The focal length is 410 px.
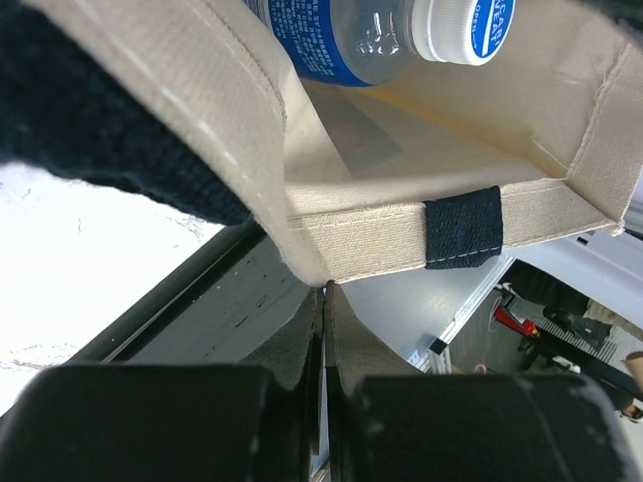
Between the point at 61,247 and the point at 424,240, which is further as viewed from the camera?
the point at 61,247

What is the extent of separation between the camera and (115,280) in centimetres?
30.3

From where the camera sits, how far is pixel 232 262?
0.373 m

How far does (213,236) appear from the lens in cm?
35.0

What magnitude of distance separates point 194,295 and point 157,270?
0.047 meters

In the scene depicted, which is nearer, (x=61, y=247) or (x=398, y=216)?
(x=398, y=216)

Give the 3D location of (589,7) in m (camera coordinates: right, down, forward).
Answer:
(0.130, -0.113, 0.192)

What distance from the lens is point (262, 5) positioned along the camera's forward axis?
15.9 centimetres

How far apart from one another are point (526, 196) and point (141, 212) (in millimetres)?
250

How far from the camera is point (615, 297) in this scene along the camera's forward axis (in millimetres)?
310

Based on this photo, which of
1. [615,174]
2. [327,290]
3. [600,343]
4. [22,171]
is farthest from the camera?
[600,343]

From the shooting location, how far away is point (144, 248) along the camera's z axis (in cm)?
30.8

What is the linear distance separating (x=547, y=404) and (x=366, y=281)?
0.512 meters

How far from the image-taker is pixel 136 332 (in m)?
0.339

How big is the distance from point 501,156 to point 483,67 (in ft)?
0.174

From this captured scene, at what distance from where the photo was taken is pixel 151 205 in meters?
0.297

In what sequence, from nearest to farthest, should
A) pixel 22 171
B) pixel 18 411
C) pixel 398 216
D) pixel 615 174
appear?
pixel 18 411
pixel 398 216
pixel 615 174
pixel 22 171

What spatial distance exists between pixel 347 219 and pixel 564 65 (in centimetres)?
14.7

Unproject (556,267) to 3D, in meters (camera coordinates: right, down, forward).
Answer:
(0.197, 0.022, 0.334)

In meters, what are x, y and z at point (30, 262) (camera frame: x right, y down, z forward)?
(-0.185, 0.013, 0.257)

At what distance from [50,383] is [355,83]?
15.3 cm

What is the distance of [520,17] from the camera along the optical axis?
203 millimetres

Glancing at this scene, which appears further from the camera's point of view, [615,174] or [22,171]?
[22,171]
